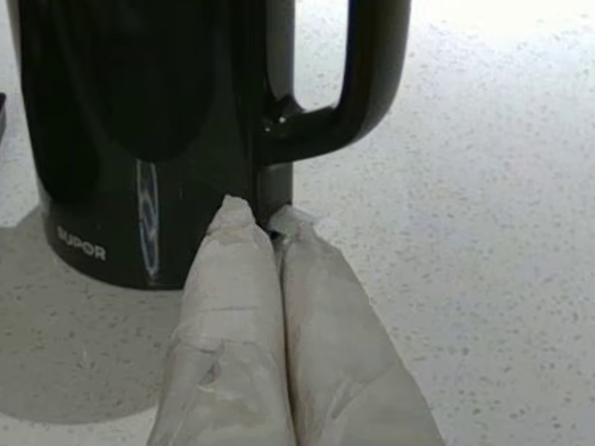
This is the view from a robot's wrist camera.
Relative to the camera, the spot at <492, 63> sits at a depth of 61.6 cm.
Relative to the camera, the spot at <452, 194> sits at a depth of 49.8 cm.
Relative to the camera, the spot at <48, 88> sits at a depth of 37.1 cm.
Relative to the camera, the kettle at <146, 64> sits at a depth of 35.3 cm.
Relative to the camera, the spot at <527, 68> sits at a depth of 61.0 cm.
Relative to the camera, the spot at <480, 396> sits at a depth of 38.2 cm.
